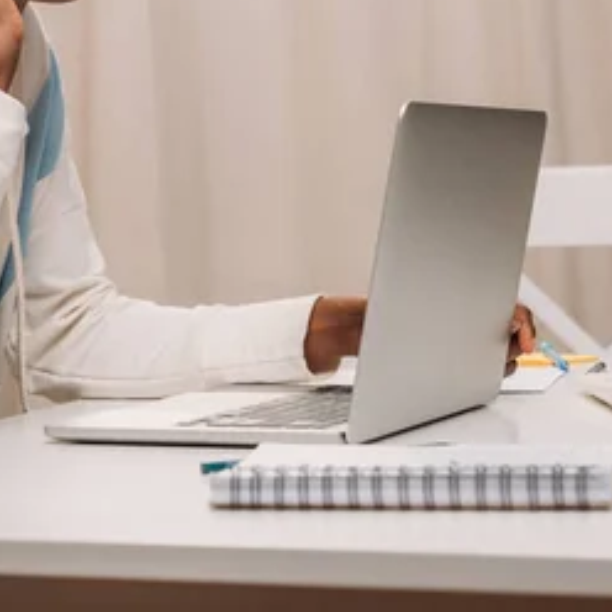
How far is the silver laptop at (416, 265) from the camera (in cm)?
106.8
